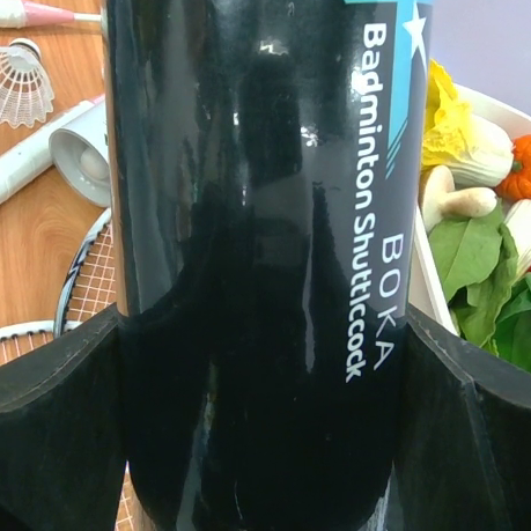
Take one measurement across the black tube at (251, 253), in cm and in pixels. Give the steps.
Real span ~ 5.8 cm
Endpoints: (119, 253), (408, 253)
Span in the image = 408 - 119 = 289 px
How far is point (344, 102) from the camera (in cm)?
8.2
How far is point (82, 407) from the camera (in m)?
0.100
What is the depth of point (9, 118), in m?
0.391
